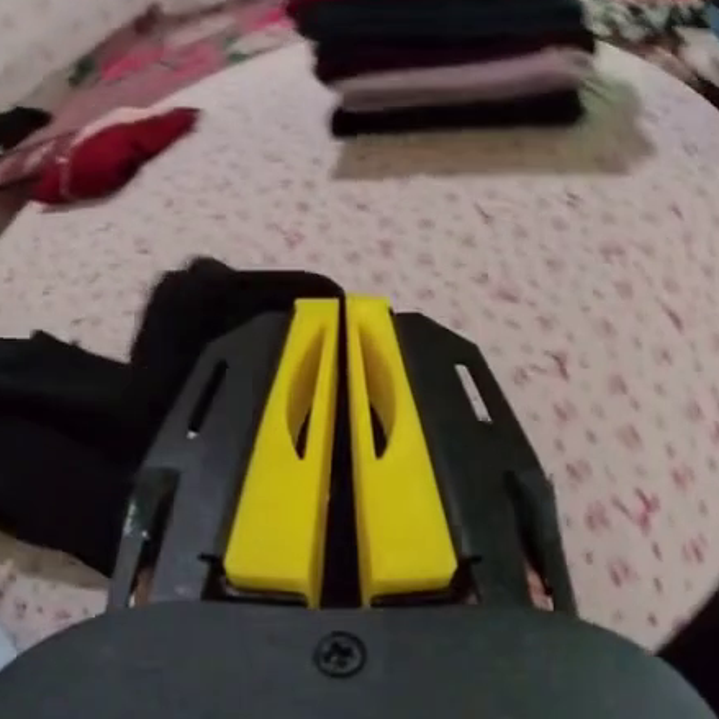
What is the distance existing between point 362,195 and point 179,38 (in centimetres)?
198.6

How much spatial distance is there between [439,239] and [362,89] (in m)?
0.26

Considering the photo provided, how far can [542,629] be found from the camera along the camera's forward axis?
52mm

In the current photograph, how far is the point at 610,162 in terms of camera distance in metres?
0.46

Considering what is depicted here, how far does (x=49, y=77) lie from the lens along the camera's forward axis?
65.95 inches

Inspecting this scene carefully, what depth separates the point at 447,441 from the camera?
8.2cm

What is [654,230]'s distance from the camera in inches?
15.23

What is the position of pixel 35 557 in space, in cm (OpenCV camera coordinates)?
(-28.7, 18.8, 33.6)

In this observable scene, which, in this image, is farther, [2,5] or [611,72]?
[2,5]

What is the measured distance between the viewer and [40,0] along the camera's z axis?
1.48 metres

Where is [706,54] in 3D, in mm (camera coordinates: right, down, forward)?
(505, -407, 450)

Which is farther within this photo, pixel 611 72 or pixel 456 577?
pixel 611 72

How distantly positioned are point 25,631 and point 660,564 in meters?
0.48

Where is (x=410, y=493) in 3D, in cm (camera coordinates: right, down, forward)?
(0.8, 2.2, 7.4)

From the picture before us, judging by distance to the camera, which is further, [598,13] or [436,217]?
[598,13]

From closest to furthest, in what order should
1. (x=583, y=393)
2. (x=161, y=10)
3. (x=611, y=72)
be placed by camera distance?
(x=583, y=393)
(x=611, y=72)
(x=161, y=10)

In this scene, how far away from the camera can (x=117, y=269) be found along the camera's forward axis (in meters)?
0.55

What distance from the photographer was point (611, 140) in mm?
479

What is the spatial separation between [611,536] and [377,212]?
38.6cm

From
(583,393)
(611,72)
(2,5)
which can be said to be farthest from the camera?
(2,5)

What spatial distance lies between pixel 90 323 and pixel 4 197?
135.5cm

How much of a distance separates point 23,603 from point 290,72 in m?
0.97

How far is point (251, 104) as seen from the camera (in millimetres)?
768
